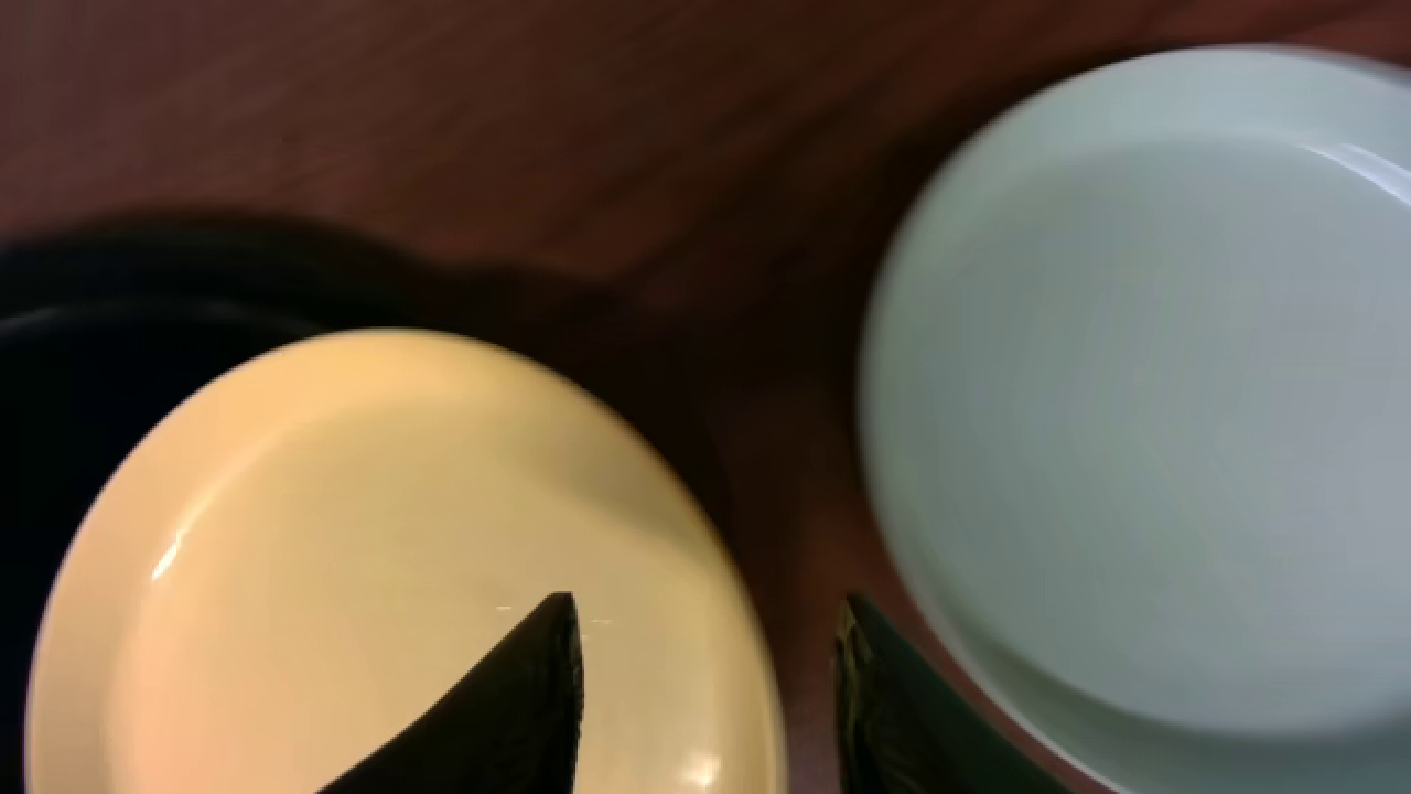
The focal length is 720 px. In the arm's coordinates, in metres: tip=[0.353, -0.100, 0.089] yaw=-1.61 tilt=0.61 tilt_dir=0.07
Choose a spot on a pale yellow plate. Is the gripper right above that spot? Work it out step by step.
Pale yellow plate: at (389, 486)
Going straight down, the gripper lands at: (725, 593)
Gap right in the picture ~ -0.095 m
Gap up in the picture ~ 0.027 m
Picture right, in the arm's axes = (cos(yaw), sin(yaw)) = (cos(-1.61), sin(-1.61)) = (-0.039, -0.999)
Picture up, in the arm's axes = (-sin(yaw), cos(yaw)) = (0.999, -0.039)
Move = gap right * picture right + gap up * picture up = -0.095 * (-0.039, -0.999) + 0.027 * (0.999, -0.039) = (0.031, 0.094) m
New position = tip + move = (0.353, -0.100) + (0.031, 0.094) = (0.384, -0.006) m
Distance to move = sqrt(0.031**2 + 0.094**2) = 0.099 m
Lined up (within 0.02 m)? 0.099 >= 0.02, so no
